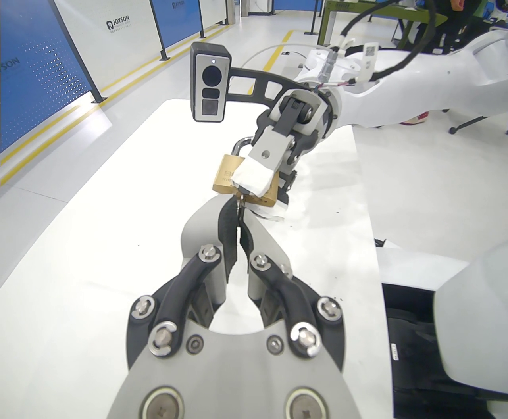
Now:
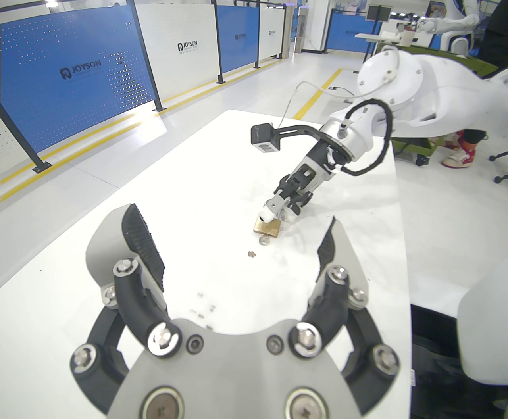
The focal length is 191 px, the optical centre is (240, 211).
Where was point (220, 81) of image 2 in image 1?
[164, 58]
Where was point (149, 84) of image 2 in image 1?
[81, 73]
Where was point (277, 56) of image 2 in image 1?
[223, 22]
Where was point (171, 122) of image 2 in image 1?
[115, 113]
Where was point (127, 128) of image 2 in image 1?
[66, 128]
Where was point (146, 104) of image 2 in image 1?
[83, 96]
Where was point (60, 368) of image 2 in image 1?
out of view
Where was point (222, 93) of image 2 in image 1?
[168, 71]
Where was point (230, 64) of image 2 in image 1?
[172, 37]
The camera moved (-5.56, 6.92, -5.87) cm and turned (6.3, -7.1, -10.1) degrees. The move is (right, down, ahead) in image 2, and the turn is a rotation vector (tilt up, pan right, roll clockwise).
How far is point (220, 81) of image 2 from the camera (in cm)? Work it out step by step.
In image 1: (164, 58)
Lens distortion: too large to triangulate
Depth ≈ 324.2 cm
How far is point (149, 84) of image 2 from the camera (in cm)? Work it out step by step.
In image 1: (81, 73)
Lens distortion: too large to triangulate
Depth ≈ 219.8 cm
